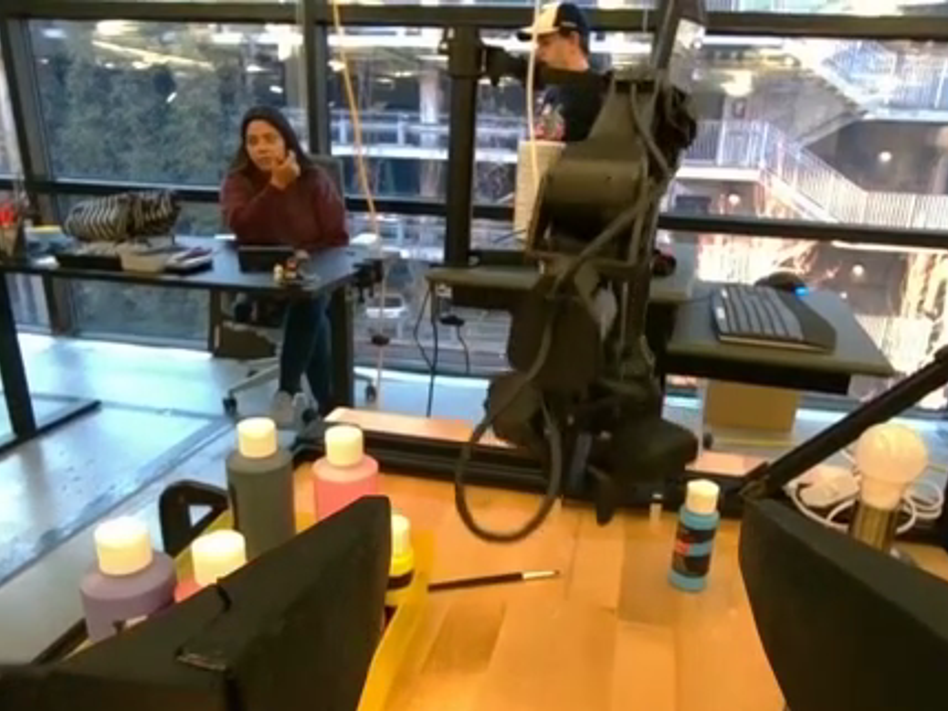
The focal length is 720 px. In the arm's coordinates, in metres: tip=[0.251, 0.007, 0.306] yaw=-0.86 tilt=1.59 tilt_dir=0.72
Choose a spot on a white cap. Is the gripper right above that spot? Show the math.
White cap: at (120, 537)
Going straight down, the gripper lands: below the image
Gap right in the image ≈ -0.206 m
Gap up in the image ≈ 0.243 m
Image right, in the arm's axes = (cos(yaw), sin(yaw)) = (cos(-0.86), sin(-0.86)) = (0.652, -0.758)
Image up, in the arm's axes = (-sin(yaw), cos(yaw)) = (0.758, 0.652)
Move = gap right · image right + gap up · image up = -0.206 · (0.652, -0.758) + 0.243 · (0.758, 0.652) = (0.050, 0.315) m
New position = tip + move = (0.251, 0.007) + (0.050, 0.315) = (0.301, 0.322) m
Distance to move = √(0.050² + 0.315²) = 0.319 m
Lined up (within 0.02 m)? 0.319 ≥ 0.02, so no
